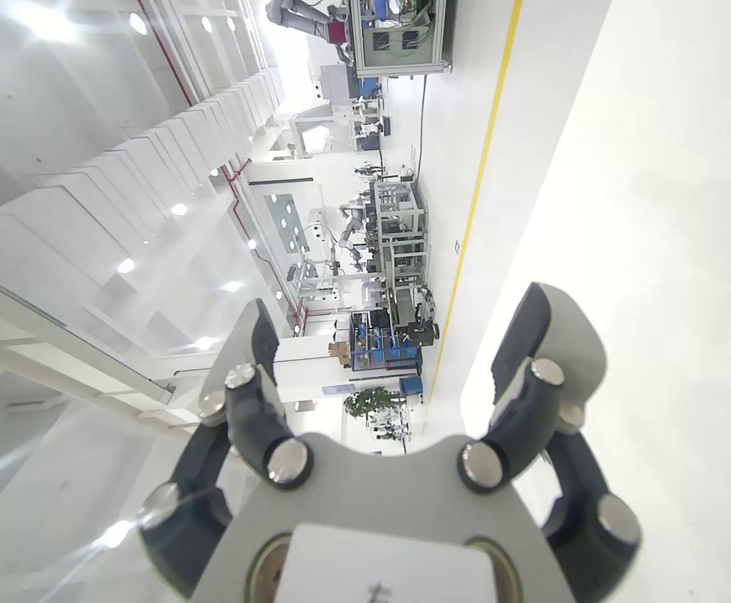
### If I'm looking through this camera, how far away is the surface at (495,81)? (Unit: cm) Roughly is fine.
Depth: 167 cm.

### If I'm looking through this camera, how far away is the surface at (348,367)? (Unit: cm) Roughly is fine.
Depth: 600 cm.

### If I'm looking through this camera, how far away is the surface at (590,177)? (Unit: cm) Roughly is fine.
Depth: 26 cm.

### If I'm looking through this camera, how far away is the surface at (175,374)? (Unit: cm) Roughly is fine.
Depth: 554 cm.

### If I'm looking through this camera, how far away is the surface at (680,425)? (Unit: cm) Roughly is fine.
Depth: 20 cm.

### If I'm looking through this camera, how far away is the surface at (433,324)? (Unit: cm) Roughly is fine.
Depth: 414 cm.

